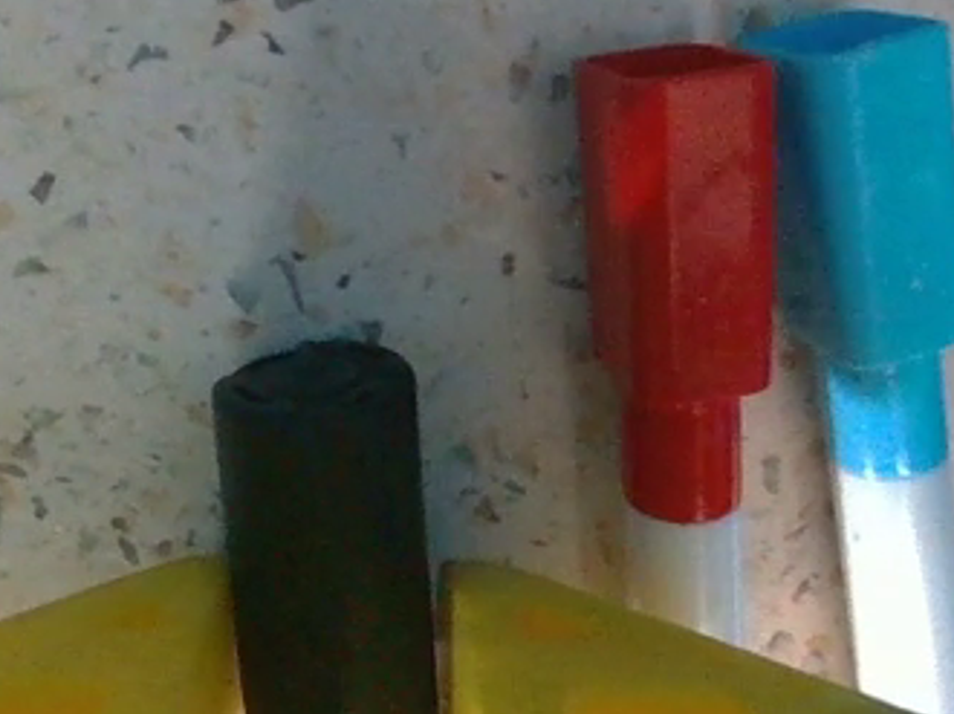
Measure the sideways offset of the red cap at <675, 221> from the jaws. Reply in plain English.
Laterally, the red cap at <675, 221> lies away from the gripper tips by 23 millimetres right.
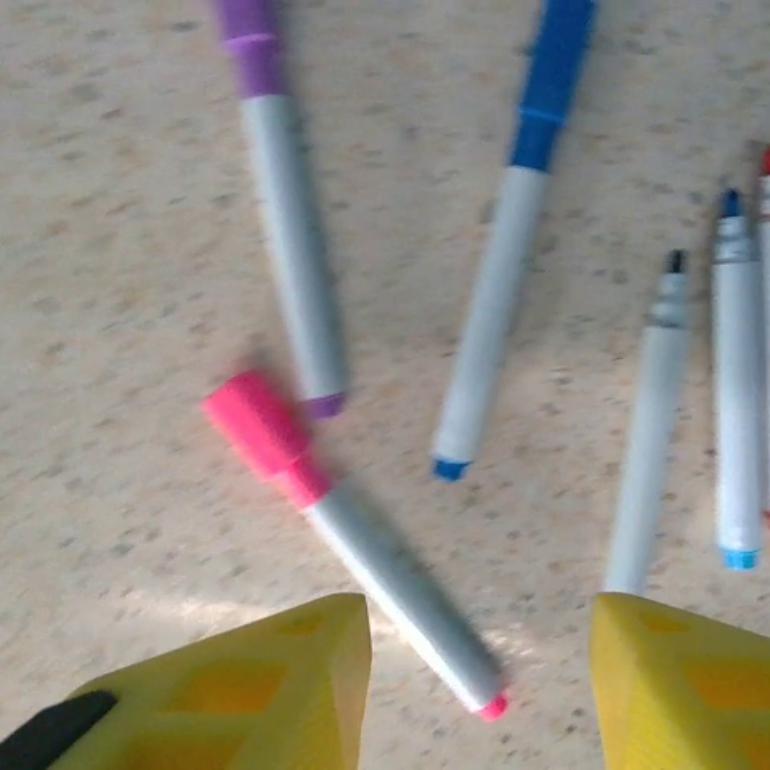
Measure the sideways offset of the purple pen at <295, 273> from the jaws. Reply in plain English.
Laterally, the purple pen at <295, 273> lies away from the gripper tips by 43 millimetres left.
